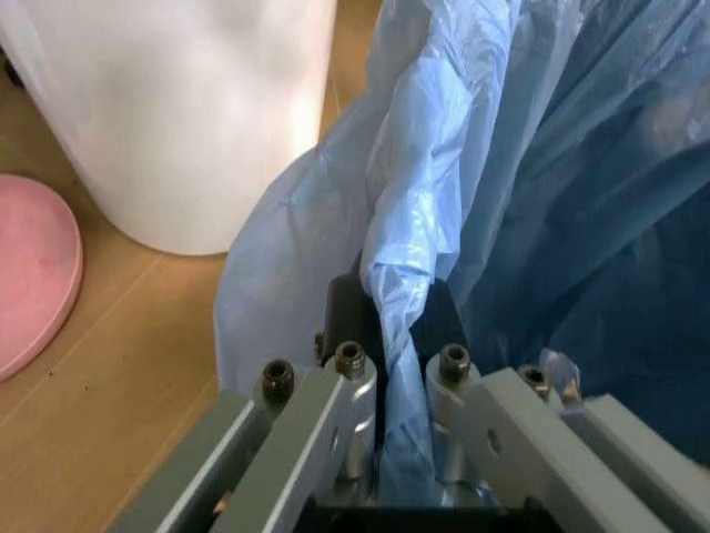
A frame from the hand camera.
The surface at [643, 314] has a depth from the camera of 20.3cm.
Of the two, the surface at [355, 412] and the surface at [95, 160], the farther is the surface at [95, 160].
Out of the surface at [488, 231] and the surface at [226, 38], the one further from the camera is the surface at [226, 38].
The camera's distance to the surface at [572, 259] comes out to 21.2cm.
